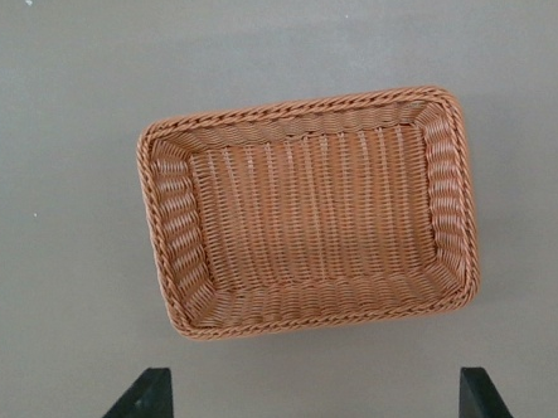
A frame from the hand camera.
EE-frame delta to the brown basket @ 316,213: left 1.0 in / up 0.2 in / forward 16.0 in
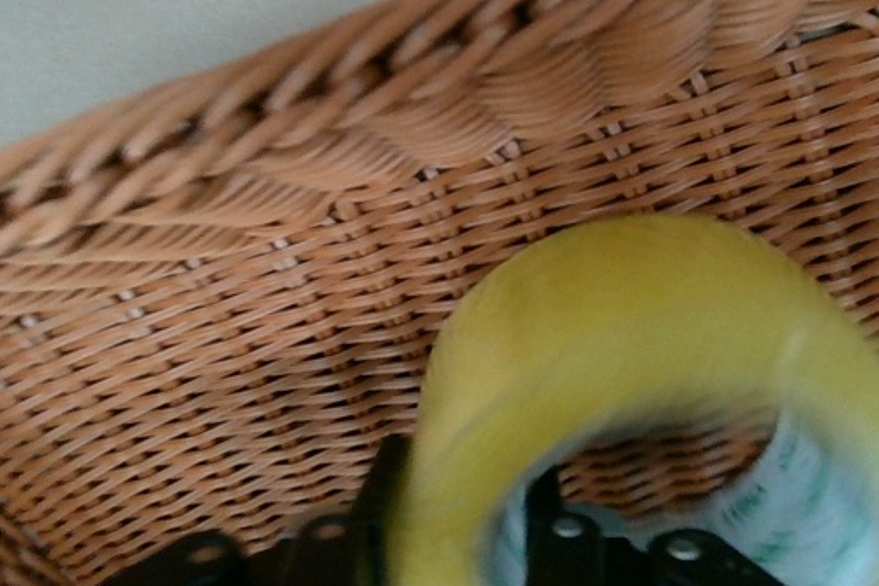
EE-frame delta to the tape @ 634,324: right 1.3 in / up 1.8 in / back 1.4 in
